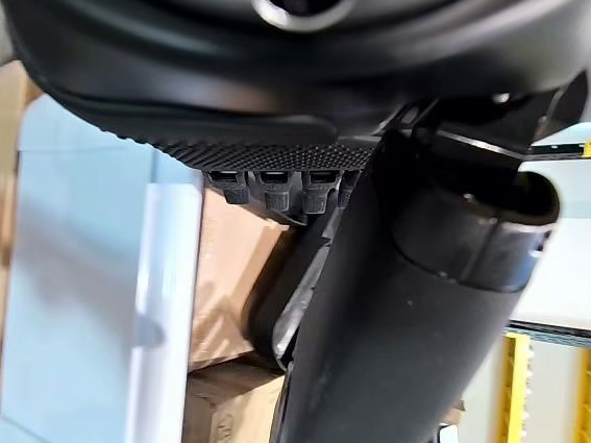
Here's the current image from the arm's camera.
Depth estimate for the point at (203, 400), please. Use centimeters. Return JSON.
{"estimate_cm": 31.8}

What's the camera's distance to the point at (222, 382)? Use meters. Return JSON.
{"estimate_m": 0.339}

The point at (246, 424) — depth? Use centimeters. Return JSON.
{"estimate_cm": 33.2}

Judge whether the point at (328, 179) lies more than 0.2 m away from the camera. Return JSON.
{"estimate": false}

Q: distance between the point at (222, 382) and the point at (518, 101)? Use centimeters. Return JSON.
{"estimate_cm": 36.6}

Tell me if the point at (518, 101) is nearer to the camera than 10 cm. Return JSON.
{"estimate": true}

